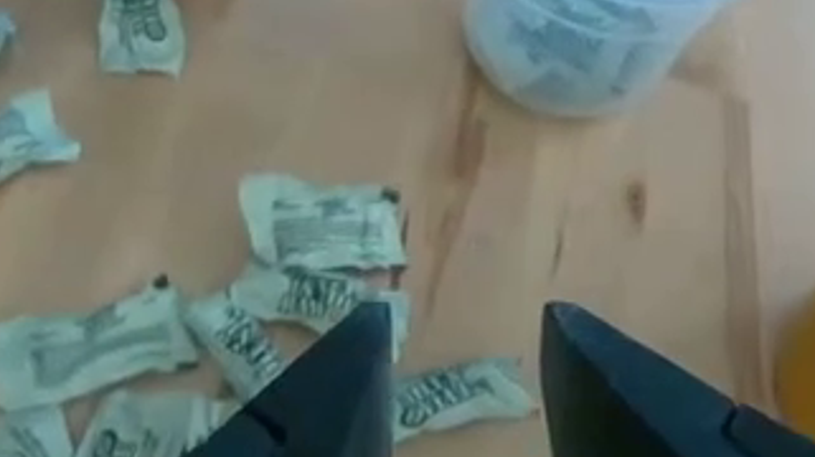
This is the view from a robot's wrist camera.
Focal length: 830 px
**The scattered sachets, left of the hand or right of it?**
Left.

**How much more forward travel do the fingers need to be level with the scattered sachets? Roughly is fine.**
Roughly 6 inches.

